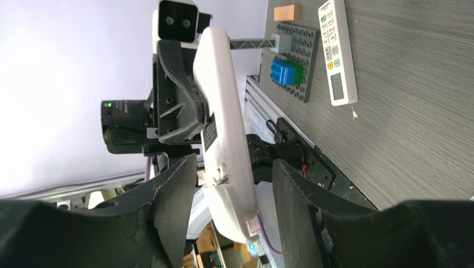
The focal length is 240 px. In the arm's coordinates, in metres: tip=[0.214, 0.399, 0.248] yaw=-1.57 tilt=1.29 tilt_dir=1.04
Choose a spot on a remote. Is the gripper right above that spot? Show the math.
Remote: pixel (222, 128)
Going straight down, the gripper lands at: (233, 162)
Offset right in the image ≈ -0.005 m
Offset up in the image ≈ 0.021 m
Image right, in the arm's axes = (cos(yaw), sin(yaw)) = (cos(-1.57), sin(-1.57)) = (0.001, -1.000)
Image up, in the arm's axes = (-sin(yaw), cos(yaw)) = (1.000, 0.001)
Move = offset right × image right + offset up × image up = -0.005 × (0.001, -1.000) + 0.021 × (1.000, 0.001) = (0.021, 0.005) m
Goal = tip + move = (0.214, 0.399) + (0.021, 0.005) = (0.235, 0.404) m
Distance to move = √(0.021² + 0.005²) = 0.022 m
Lined up (within 0.02 m)? 0.022 ≥ 0.02, so no
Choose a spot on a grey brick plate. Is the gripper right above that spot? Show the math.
Grey brick plate: pixel (305, 61)
Going straight down, the gripper lands at: (233, 162)
Offset right in the image ≈ -0.253 m (as if seen from straight overhead; perspective puts the point's pixel right of the landing spot)
Offset up in the image ≈ 0.037 m
Image right, in the arm's axes = (cos(yaw), sin(yaw)) = (cos(-1.57), sin(-1.57)) = (0.001, -1.000)
Image up, in the arm's axes = (-sin(yaw), cos(yaw)) = (1.000, 0.001)
Move = offset right × image right + offset up × image up = -0.253 × (0.001, -1.000) + 0.037 × (1.000, 0.001) = (0.037, 0.253) m
Goal = tip + move = (0.214, 0.399) + (0.037, 0.253) = (0.251, 0.652) m
Distance to move = √(0.037² + 0.253²) = 0.256 m
Lined up (within 0.02 m)? 0.256 ≥ 0.02, so no
